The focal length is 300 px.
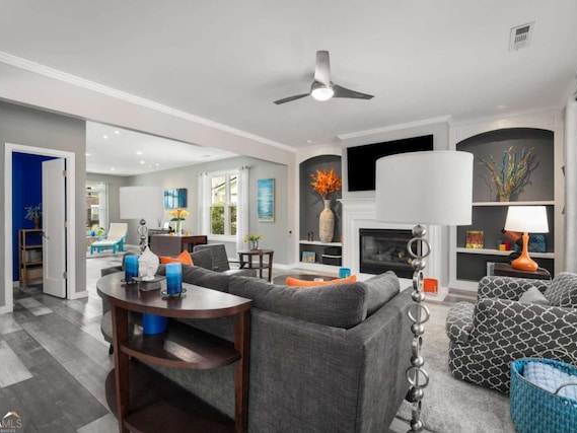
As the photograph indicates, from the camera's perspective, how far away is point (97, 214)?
1026cm

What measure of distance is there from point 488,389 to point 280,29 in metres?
3.12

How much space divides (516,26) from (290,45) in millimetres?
1818

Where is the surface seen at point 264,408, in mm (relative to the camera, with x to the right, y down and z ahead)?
(-119, 928, 1440)

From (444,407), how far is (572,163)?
3.28m

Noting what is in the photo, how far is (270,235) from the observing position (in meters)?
7.10

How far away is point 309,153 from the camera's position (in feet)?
21.4

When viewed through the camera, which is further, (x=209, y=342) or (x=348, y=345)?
(x=209, y=342)

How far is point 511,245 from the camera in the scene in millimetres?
4514

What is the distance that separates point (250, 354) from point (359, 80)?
3054 millimetres

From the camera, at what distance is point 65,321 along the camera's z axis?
3271 mm

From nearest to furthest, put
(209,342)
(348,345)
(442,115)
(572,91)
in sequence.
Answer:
(348,345)
(209,342)
(572,91)
(442,115)

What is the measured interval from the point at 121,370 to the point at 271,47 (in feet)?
8.77

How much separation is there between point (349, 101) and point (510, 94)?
6.46ft

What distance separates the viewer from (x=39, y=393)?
1.96 meters

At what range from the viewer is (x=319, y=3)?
213 centimetres

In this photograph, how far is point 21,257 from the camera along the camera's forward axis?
4995 millimetres

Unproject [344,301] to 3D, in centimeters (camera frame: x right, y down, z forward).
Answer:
(25, 38, 135)

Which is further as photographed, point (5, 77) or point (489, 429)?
point (5, 77)

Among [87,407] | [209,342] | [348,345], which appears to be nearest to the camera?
[348,345]

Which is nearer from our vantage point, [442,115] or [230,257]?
[442,115]

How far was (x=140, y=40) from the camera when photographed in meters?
2.56

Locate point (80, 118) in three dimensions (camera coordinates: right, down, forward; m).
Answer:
(-2.32, -1.10, 3.28)
